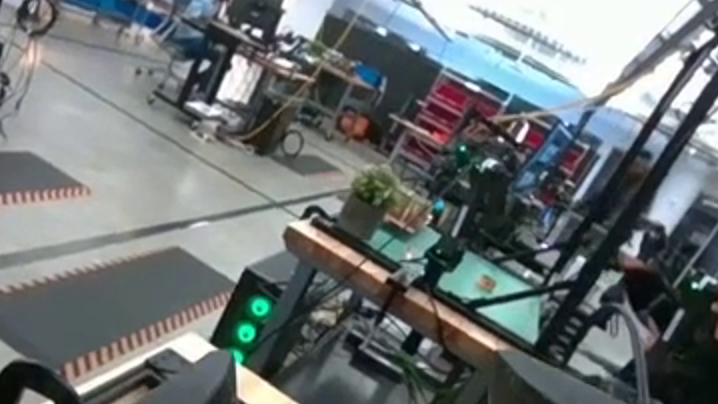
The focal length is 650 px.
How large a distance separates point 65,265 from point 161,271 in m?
0.52

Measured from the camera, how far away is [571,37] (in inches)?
205.00

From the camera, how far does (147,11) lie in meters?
5.63

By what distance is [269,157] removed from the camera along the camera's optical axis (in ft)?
20.20

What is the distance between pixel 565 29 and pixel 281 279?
147.47 inches

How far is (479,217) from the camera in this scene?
6.308 ft

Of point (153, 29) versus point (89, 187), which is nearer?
point (89, 187)

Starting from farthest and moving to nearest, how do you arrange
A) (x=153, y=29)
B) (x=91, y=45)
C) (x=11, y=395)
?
(x=91, y=45)
(x=153, y=29)
(x=11, y=395)

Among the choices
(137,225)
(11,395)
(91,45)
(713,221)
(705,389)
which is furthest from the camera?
(91,45)

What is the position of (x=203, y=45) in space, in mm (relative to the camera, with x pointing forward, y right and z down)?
(5698, -1366, -1351)

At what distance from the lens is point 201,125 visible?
599.3cm

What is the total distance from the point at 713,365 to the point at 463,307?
28.48 inches

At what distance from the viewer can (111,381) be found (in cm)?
75.4

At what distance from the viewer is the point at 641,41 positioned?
16.653ft

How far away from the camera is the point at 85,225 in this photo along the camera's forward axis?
3.23 m

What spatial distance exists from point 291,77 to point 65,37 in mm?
2357

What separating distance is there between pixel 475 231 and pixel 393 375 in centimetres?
106.3

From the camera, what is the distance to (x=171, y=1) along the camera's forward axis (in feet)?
18.62

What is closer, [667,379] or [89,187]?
[667,379]

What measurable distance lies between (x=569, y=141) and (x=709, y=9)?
72.86 inches

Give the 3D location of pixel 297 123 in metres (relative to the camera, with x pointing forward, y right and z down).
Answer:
(5.951, -0.576, -0.702)

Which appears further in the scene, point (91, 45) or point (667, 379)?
point (91, 45)

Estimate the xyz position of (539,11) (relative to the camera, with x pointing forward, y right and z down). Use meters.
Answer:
(5.267, 1.370, -1.454)
